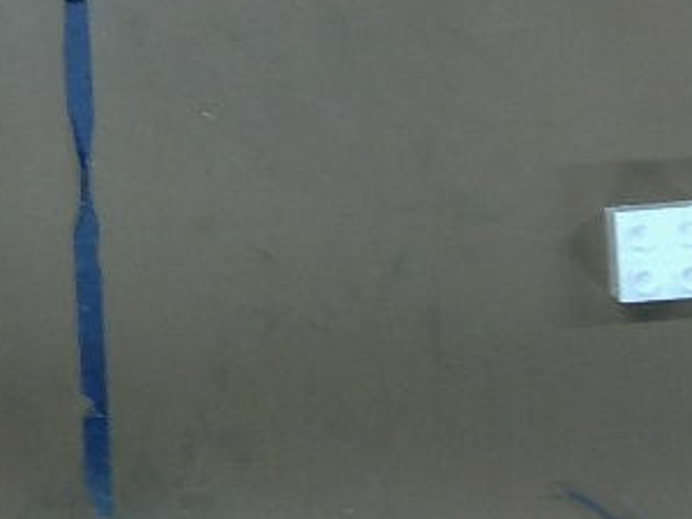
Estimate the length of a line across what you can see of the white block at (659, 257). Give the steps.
Actual size ≈ 3.4 cm
Endpoints: (656, 203), (663, 299)
Size in the image = √((663 - 656)² + (299 - 203)²) = 96 px
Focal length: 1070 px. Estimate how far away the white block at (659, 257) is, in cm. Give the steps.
Depth = focal length × actual size / size in the image = 1070 × 3.4 / 96 = 37.9 cm
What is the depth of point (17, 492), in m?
0.401
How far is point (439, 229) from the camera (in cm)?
39.0
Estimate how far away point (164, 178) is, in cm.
39.3
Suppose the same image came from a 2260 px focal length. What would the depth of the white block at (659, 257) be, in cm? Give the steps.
Depth = focal length × actual size / size in the image = 2260 × 3.4 / 96 = 80.0 cm
